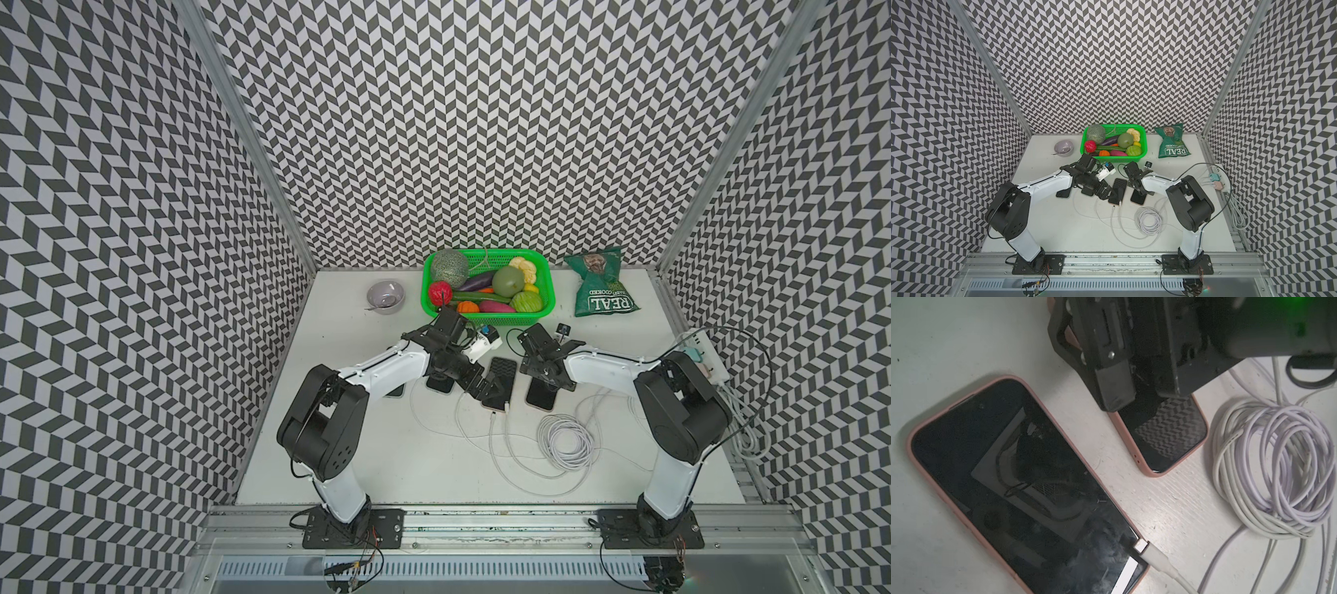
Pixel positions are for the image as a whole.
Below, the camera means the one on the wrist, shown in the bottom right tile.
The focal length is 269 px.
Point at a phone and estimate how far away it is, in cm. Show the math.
Pixel: (1023, 499)
Endpoints: (987, 545), (1086, 465)
Size in pixels = √((1086 - 987)² + (545 - 465)²) = 127 px
Physical size ≈ 7.3 cm
Distance from the camera = focal length × physical size / size in pixels = 269 × 7.3 / 127 = 15.5 cm
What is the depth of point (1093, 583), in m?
0.167
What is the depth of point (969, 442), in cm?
15.4
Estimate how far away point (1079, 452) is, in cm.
17.6
